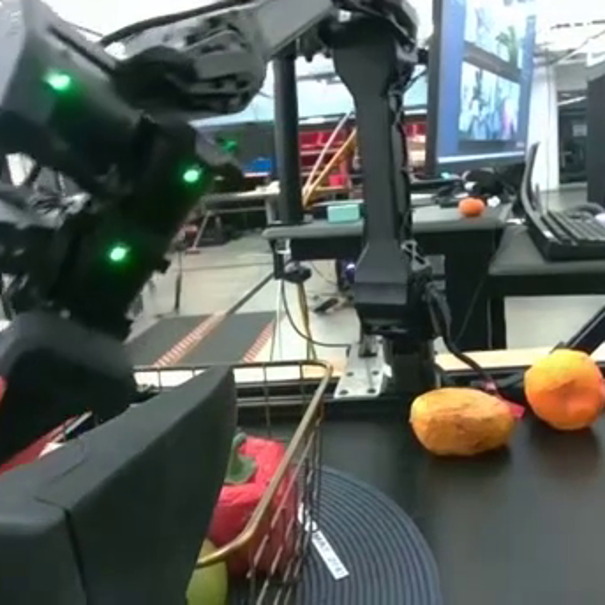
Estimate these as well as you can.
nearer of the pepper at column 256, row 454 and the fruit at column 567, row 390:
the pepper
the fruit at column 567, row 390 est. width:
2.8 in
